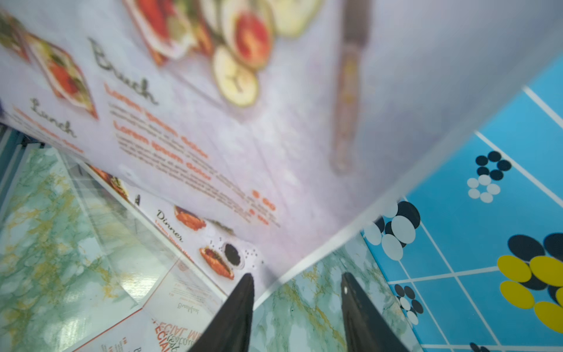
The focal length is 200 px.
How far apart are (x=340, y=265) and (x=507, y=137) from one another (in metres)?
0.366

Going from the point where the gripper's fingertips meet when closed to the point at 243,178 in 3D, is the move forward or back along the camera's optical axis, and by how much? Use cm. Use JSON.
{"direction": "back", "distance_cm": 2.2}

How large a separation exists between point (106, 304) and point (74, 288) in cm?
6.0

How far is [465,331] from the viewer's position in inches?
12.81

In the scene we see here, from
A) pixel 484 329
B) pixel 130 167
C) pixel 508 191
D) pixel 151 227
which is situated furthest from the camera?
pixel 484 329

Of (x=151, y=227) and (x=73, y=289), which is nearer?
(x=151, y=227)

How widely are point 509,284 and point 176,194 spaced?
0.417 metres

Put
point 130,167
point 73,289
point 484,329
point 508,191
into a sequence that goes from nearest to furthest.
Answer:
point 130,167 → point 508,191 → point 484,329 → point 73,289

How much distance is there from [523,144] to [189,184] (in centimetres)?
36.1

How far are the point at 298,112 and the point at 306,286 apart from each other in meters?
0.442

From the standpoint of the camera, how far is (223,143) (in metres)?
0.068

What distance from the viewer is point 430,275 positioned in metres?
0.366

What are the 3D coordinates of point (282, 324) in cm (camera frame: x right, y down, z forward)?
(-1.9, 27.0, 37.4)

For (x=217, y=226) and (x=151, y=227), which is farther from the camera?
(x=151, y=227)

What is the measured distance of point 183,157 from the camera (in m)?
0.080

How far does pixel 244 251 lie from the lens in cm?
10.2

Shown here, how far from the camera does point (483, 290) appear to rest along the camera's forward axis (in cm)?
29.6

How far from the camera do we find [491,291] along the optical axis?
0.288 m

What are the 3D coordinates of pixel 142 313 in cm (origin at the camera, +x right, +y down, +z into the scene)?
(-25.8, 22.5, 33.6)

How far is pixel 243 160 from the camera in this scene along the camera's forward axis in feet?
0.225

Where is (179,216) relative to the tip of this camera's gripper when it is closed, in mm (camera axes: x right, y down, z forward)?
(-66, -27, 18)

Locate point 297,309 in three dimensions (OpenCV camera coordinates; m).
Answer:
(0.010, 0.256, 0.394)

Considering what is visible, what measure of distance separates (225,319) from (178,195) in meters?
0.061

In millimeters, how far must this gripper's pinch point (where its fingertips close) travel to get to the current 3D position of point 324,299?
385

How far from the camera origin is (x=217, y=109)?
0.206ft

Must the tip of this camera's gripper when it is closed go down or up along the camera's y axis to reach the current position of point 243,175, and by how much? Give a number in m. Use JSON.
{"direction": "up", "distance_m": 0.050}

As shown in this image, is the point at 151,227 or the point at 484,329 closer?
the point at 151,227
